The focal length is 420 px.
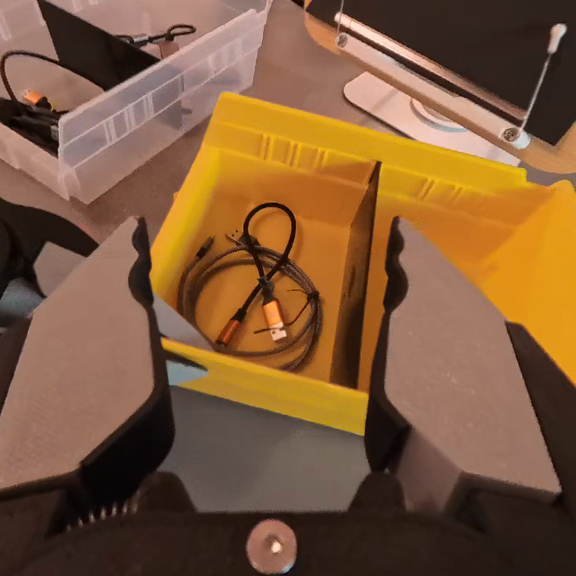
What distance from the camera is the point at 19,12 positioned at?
1.323 ft

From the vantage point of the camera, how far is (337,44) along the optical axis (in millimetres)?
423

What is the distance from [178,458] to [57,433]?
237 millimetres

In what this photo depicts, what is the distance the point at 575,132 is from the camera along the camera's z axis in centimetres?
36.8

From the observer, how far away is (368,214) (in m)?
0.329

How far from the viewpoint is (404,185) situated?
13.76 inches

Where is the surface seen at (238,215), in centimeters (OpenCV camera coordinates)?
(-4.7, -7.0, 38.6)

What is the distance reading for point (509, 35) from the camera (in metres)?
0.368

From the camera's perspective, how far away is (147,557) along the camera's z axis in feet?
0.166

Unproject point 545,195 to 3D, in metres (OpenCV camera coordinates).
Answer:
(0.199, -0.074, 0.333)

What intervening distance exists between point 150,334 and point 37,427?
0.025m

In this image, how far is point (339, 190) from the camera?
36.6 centimetres
